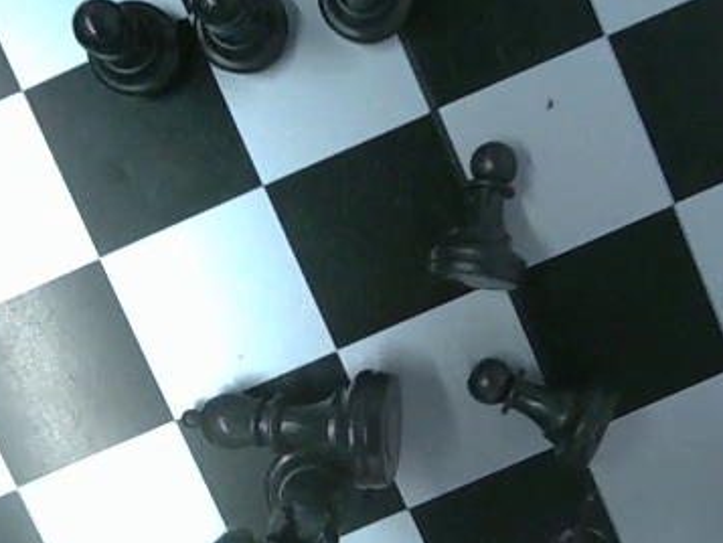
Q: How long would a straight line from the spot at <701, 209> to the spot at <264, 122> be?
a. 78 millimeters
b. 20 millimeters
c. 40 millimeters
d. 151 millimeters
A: a.
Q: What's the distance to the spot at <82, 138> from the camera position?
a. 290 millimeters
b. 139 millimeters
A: b.
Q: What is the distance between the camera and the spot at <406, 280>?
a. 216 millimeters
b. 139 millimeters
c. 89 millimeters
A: b.
